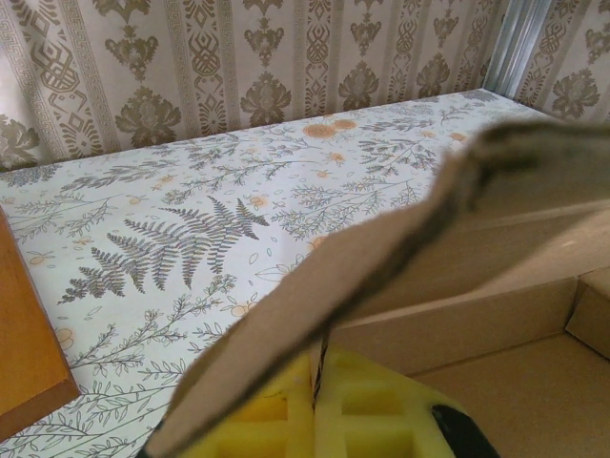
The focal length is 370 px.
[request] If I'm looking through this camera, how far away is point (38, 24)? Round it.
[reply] around 32 cm
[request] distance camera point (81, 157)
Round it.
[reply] around 40 cm
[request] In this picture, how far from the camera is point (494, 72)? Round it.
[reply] around 62 cm
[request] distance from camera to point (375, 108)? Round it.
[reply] around 53 cm
